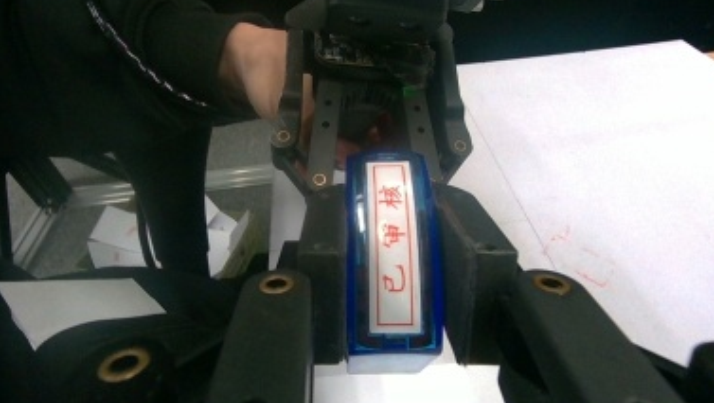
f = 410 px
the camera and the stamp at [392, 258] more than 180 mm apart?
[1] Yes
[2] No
2
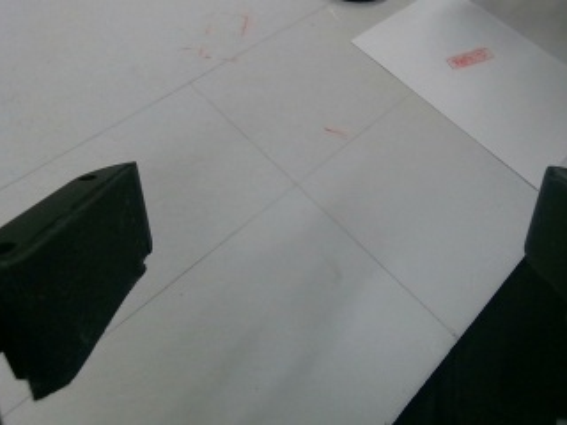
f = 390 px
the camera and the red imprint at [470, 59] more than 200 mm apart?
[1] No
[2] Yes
2
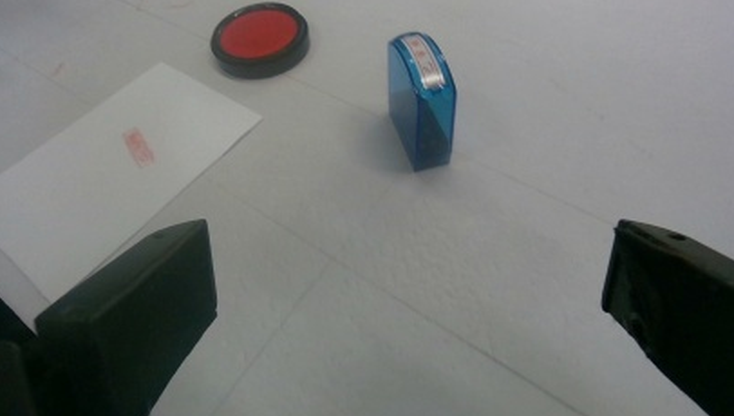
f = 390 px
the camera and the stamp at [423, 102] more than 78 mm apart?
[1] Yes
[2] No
1
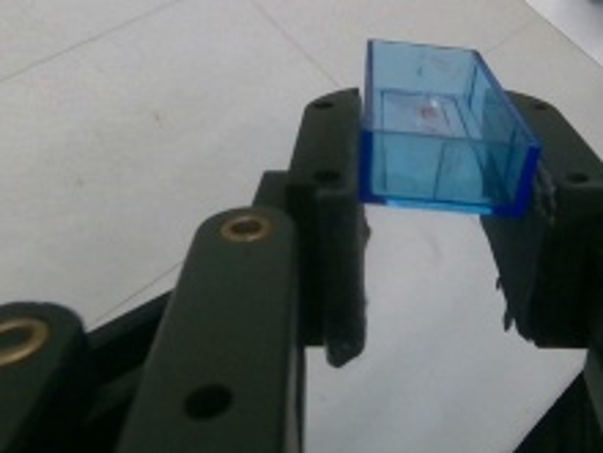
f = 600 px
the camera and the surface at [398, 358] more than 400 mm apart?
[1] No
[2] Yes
1
